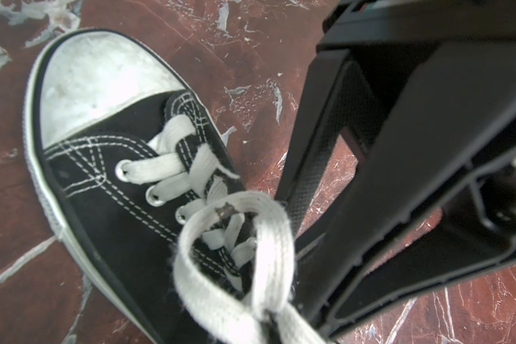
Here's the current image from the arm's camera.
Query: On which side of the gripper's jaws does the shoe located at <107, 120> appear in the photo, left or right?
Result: left
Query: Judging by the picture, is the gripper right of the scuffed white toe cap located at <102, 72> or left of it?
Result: right
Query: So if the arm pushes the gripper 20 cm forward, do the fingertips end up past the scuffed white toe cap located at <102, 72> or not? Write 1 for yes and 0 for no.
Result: 1
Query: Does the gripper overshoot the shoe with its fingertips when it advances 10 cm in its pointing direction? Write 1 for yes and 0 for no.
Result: 1
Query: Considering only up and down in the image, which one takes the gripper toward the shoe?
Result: up
